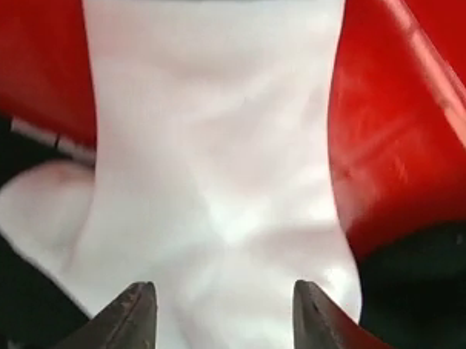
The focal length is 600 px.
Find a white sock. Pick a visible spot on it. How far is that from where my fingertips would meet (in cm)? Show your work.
Where the fingertips would meet: pixel (222, 298), depth: about 14.9 cm
White sock: pixel (213, 208), depth: about 18.9 cm
Forward = object depth - fingertip depth = 18.9 - 14.9 = 4.0 cm
Right of the fingertips: about -0.3 cm
Down from the fingertips: about -2.3 cm
Distance = sqrt(forward^2 + right^2 + down^2) = sqrt(4.0^2 + (-0.3)^2 + (-2.3)^2) = 4.6 cm
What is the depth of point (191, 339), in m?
0.208
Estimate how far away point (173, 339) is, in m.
0.211
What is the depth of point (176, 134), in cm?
18.3
